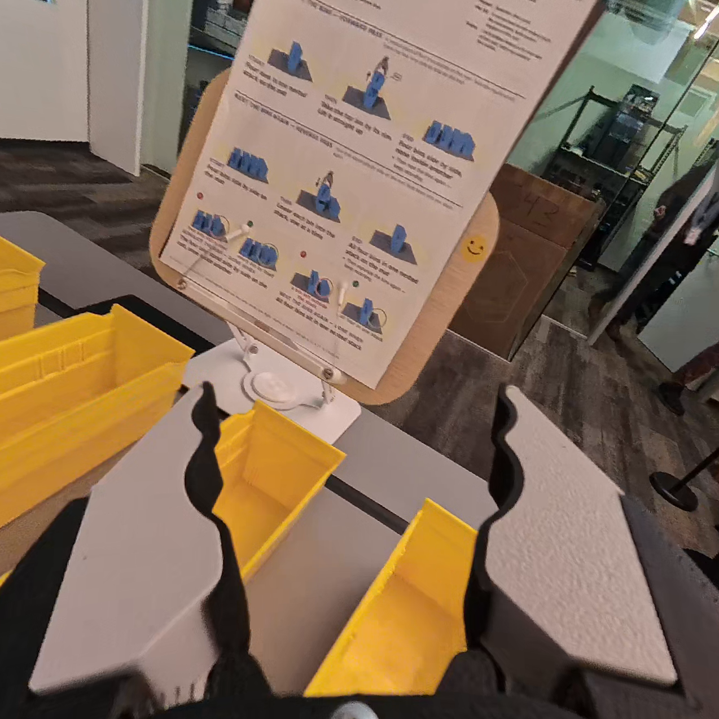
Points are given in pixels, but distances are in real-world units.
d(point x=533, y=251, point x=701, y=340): 2.2 m.
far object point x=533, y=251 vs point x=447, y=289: Point x=533, y=251.
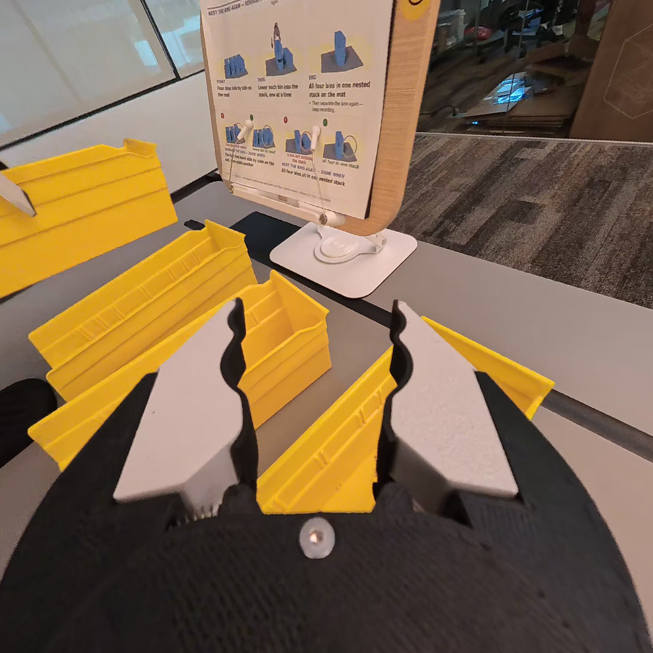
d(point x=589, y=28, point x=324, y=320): 4.1 m.
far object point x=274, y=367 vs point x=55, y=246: Point x=55, y=246.
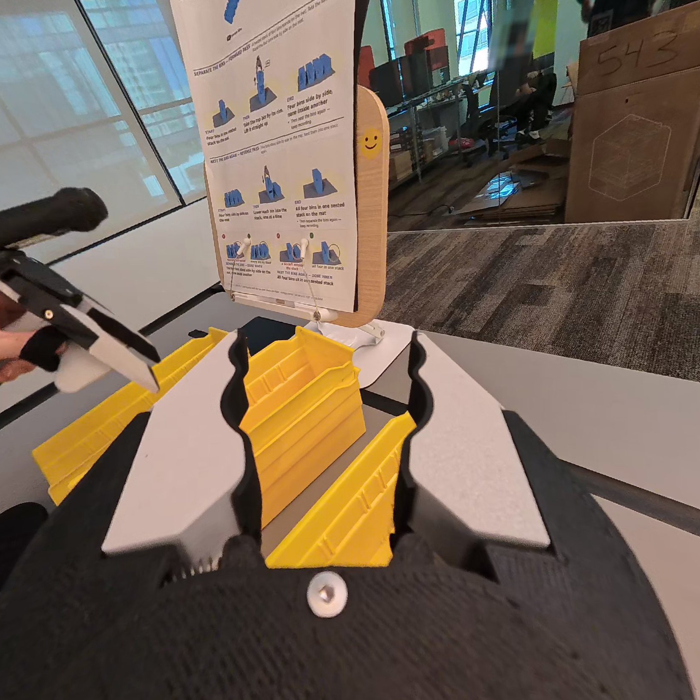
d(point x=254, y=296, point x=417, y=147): 4.4 m.
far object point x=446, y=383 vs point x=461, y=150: Point x=461, y=150.
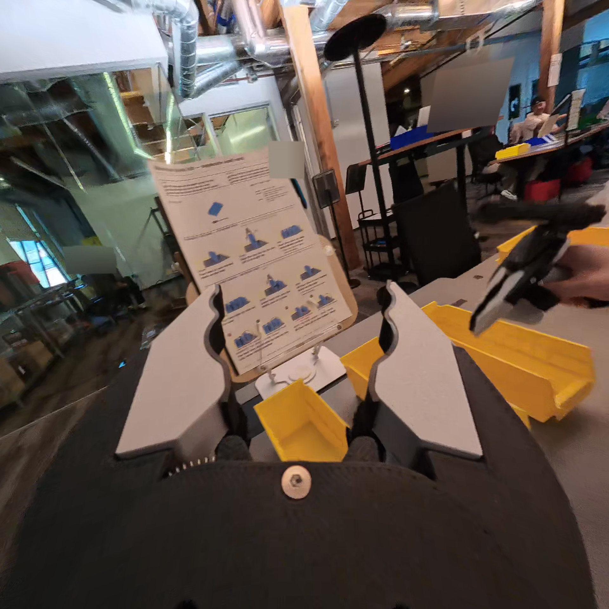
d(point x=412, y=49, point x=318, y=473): 6.7 m.
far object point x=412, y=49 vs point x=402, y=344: Point x=412, y=49.
